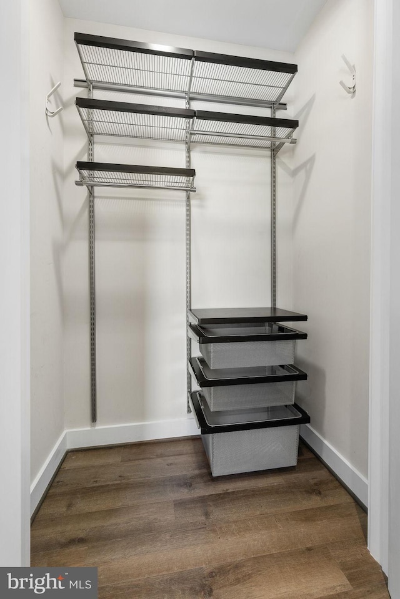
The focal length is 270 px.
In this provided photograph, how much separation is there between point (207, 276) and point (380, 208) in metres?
0.96

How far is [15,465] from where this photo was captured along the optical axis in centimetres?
78

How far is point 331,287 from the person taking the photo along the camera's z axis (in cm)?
139

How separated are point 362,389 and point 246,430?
0.55 m

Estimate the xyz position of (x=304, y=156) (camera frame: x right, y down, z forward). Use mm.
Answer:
(610, -841, 1612)

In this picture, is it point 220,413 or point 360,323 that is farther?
point 220,413

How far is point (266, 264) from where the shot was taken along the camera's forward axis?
1.75m

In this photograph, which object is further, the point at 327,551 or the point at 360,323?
the point at 360,323

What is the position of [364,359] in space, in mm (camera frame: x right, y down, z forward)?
(700, 256, 1169)

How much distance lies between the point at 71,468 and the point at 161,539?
664 millimetres

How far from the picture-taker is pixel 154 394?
5.39 feet

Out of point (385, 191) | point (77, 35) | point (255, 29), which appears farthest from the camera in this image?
point (255, 29)

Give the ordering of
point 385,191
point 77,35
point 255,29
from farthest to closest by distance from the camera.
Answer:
point 255,29 > point 77,35 > point 385,191

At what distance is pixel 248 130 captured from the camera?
5.24 ft

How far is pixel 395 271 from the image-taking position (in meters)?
0.88

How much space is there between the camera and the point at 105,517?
111 cm

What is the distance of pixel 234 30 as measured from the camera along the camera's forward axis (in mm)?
1566

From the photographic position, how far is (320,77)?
1447 millimetres

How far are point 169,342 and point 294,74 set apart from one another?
5.07ft

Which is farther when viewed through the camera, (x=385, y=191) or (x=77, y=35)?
(x=77, y=35)

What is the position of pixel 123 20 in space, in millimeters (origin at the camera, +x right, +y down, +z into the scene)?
(-414, -1513, 1487)

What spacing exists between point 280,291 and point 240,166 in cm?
82

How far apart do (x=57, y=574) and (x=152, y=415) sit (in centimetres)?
83
